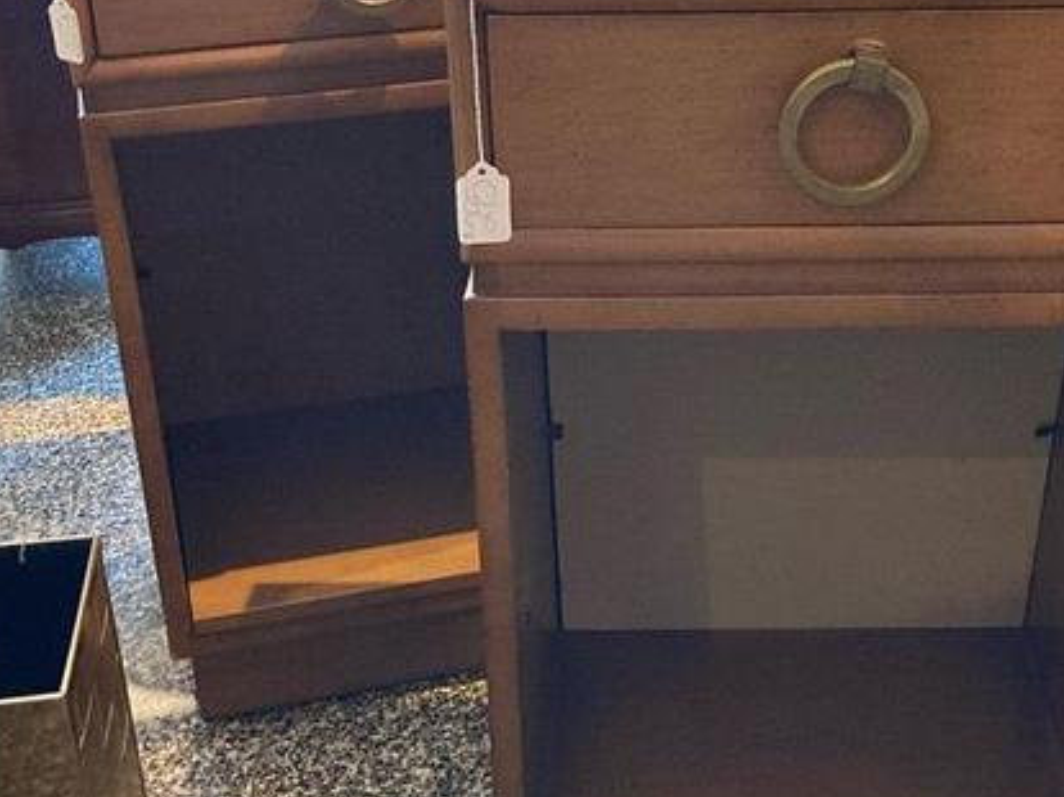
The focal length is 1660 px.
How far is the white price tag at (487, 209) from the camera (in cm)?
86.2
